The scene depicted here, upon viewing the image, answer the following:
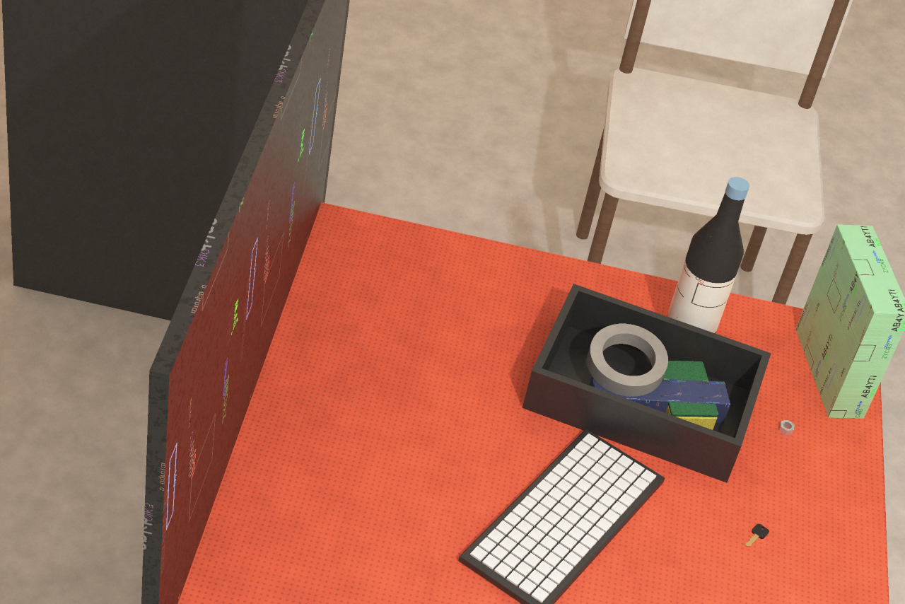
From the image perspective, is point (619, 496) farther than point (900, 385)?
No

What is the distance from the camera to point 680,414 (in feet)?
7.650

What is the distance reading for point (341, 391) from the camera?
2326 mm

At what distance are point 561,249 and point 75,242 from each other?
108.6 centimetres

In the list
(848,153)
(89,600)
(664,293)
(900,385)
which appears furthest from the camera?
(848,153)

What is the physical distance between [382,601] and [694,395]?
0.566 meters

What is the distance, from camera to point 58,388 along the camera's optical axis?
3243mm

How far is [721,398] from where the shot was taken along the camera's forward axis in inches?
93.06

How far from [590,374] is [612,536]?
0.302 m

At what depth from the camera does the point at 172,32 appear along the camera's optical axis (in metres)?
2.945

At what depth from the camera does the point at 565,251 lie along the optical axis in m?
3.762

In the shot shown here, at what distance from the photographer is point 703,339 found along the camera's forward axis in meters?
2.414

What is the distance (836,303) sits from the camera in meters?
2.411

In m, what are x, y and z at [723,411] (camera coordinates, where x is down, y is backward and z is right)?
(0.154, -2.368, 0.382)

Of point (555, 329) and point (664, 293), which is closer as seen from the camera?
point (555, 329)

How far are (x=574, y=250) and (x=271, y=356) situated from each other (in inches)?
59.86

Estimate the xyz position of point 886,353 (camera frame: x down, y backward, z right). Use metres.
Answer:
(0.073, -2.348, 0.605)
